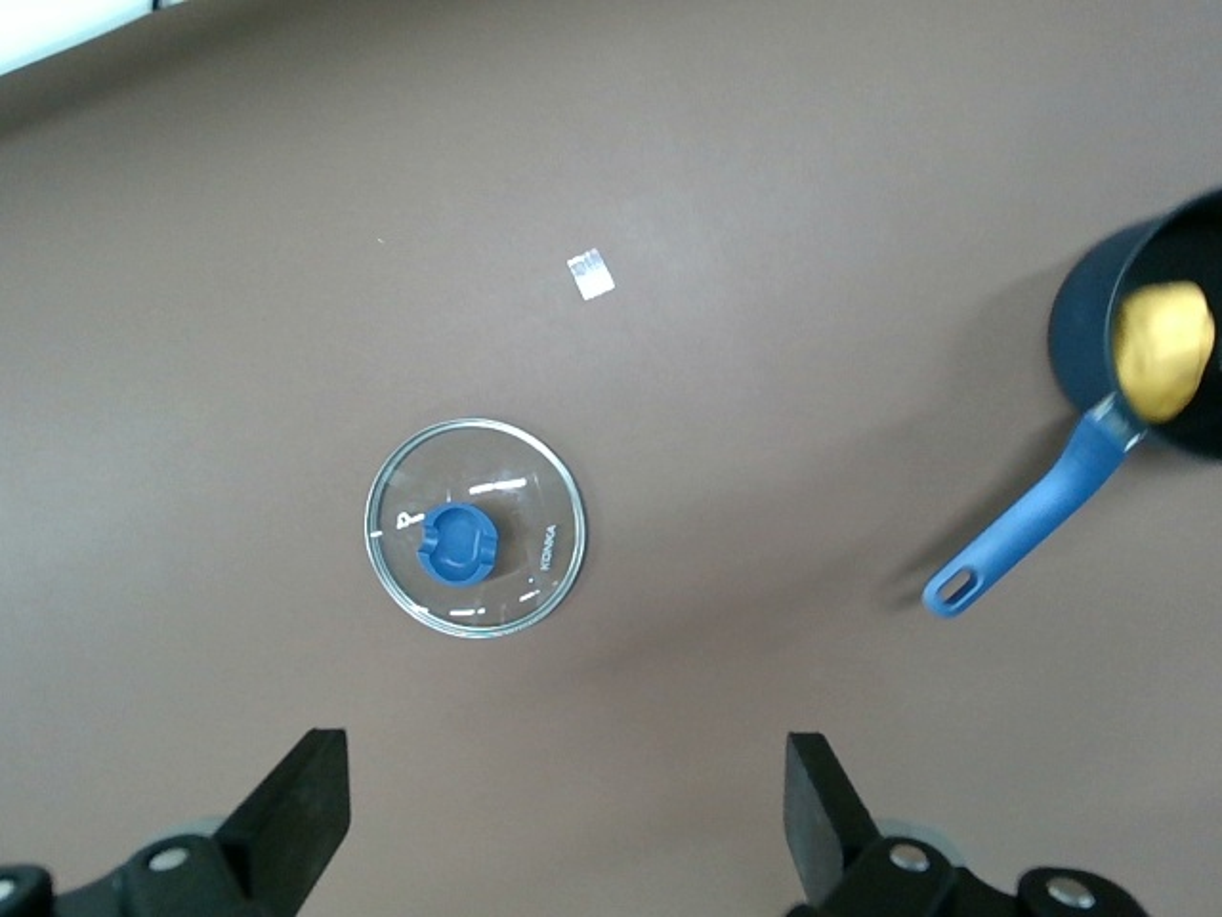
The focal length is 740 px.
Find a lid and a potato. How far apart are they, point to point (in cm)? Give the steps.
Lid: at (474, 528), depth ~ 51.6 cm
Potato: at (1163, 348), depth ~ 49.0 cm
Gap across the image ~ 48.0 cm
Depth gap = 51.6 - 49.0 = 2.6 cm
Total distance = sqrt(gap across the image**2 + depth gap**2) = sqrt(48.0**2 + 2.6**2) = 48.1 cm
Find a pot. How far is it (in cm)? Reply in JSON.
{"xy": [1089, 316], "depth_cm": 47.2}
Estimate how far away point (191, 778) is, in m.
0.62
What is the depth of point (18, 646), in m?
0.61
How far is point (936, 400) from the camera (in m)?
0.54
